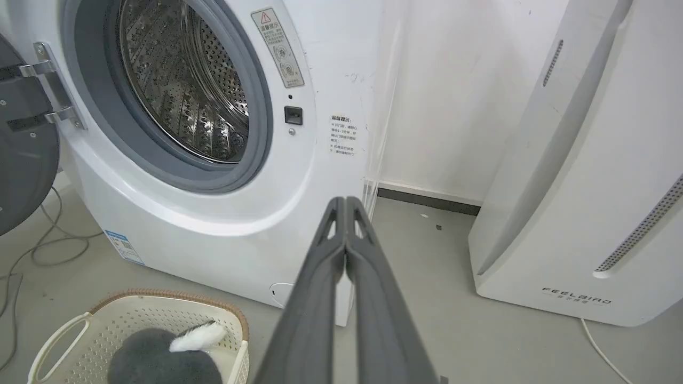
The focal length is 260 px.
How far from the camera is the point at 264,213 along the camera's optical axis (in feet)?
1.466

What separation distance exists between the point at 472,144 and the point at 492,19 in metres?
0.323

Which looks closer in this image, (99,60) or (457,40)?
(99,60)

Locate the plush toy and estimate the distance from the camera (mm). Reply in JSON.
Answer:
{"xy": [160, 358], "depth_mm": 428}

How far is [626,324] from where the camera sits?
591 millimetres

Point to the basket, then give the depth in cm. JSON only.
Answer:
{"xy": [133, 315], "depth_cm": 48.9}

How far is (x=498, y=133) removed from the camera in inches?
29.24

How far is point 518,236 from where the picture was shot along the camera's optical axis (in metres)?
0.532

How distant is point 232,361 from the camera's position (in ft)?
1.612

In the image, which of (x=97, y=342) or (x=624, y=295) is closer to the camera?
(x=97, y=342)

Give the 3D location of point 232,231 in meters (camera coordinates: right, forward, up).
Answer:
(-0.196, 0.477, -0.076)

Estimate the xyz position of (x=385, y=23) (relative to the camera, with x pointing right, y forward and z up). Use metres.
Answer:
(0.041, 0.240, 0.153)

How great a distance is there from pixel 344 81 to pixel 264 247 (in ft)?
1.060

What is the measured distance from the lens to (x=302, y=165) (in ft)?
1.207

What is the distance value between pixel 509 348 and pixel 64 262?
3.832 ft

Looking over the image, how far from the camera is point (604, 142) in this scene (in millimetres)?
373

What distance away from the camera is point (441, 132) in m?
0.789

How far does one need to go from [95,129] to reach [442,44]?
77.0 cm

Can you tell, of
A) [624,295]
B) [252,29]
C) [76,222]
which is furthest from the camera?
[76,222]
